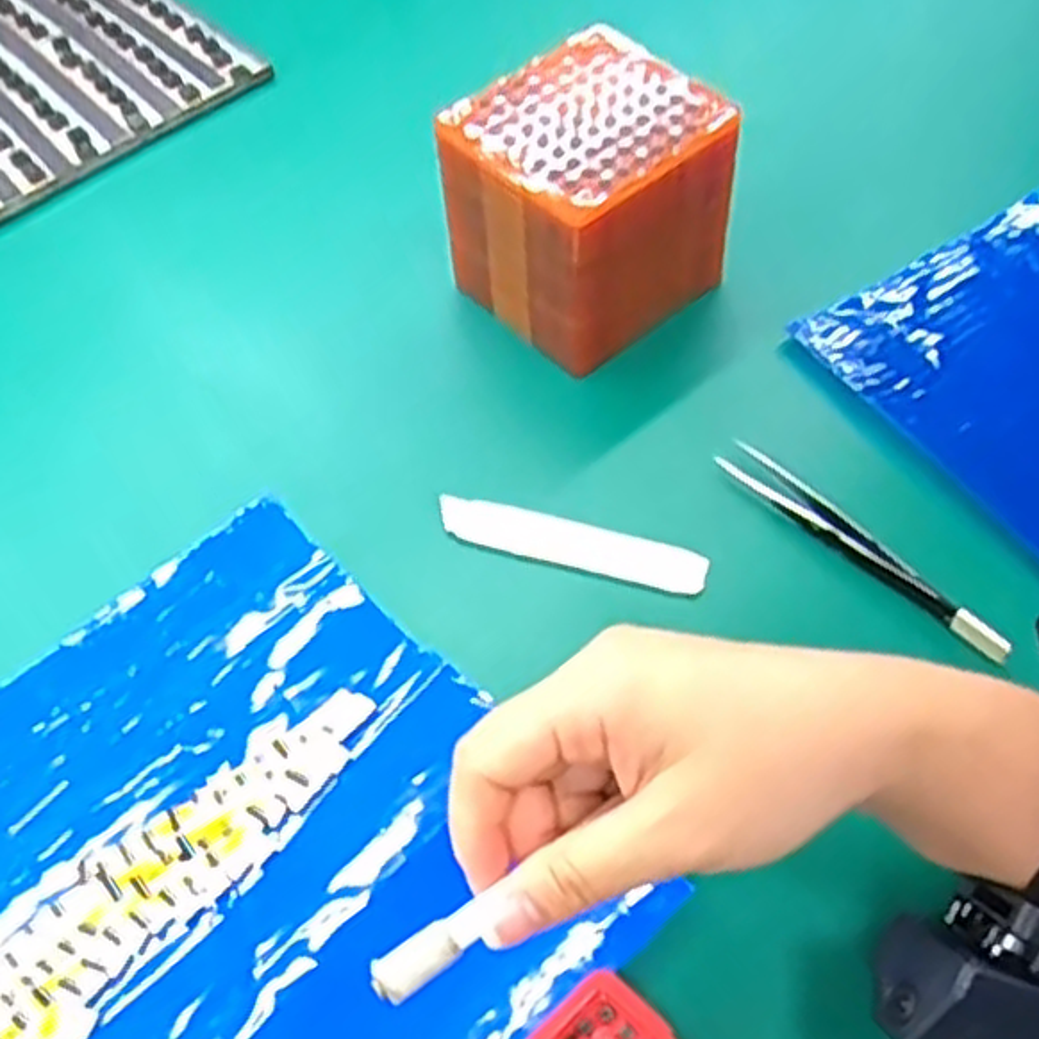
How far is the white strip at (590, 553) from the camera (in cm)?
41.3
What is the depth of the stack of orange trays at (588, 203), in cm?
44.9
